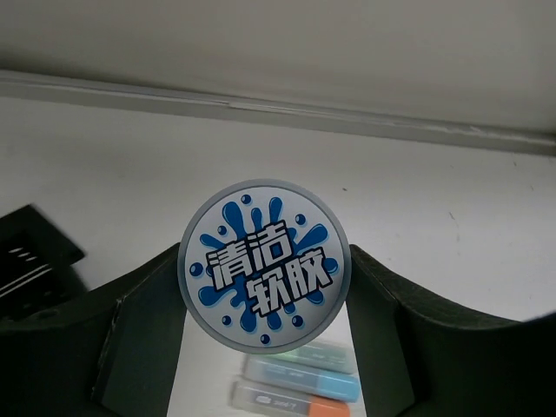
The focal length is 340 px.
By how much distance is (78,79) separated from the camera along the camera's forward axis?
416 millimetres

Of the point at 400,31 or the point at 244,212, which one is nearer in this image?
the point at 244,212

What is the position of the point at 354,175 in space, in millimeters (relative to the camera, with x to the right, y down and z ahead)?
(100, -51, 456)

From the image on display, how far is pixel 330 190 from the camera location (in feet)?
1.434

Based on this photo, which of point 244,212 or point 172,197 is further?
point 172,197

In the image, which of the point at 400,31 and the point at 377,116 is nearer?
the point at 400,31

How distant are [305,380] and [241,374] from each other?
2.48 inches

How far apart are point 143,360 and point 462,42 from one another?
1.471ft

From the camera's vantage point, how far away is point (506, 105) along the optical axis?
51.8cm

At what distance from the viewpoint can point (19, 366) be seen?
53mm

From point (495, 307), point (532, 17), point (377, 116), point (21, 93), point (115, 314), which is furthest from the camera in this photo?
point (377, 116)

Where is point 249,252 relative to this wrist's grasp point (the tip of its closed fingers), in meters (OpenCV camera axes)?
(-0.005, -0.002, -0.027)

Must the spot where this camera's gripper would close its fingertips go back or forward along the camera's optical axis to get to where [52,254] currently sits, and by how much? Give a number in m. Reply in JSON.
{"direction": "forward", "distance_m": 0.063}

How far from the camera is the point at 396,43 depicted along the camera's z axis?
383 mm

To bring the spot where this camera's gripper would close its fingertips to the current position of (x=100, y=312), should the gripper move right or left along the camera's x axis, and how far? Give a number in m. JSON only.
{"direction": "left", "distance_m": 0.034}

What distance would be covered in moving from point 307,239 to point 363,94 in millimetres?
406

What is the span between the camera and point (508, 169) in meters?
0.536

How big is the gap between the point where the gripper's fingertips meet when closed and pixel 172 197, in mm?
262

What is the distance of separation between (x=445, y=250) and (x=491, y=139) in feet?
0.784

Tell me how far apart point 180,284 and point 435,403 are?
8.8cm

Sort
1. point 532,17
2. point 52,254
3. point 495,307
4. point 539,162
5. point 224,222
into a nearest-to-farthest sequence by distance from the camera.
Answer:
point 224,222
point 52,254
point 532,17
point 495,307
point 539,162

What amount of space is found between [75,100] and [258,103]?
0.734 ft

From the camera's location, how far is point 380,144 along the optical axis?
487 millimetres

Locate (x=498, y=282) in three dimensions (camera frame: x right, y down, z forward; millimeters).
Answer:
(293, 93, 452)

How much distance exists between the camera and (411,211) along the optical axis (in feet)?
1.501

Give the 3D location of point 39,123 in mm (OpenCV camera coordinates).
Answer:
(-268, -100, 374)

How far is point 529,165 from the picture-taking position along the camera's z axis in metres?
0.552
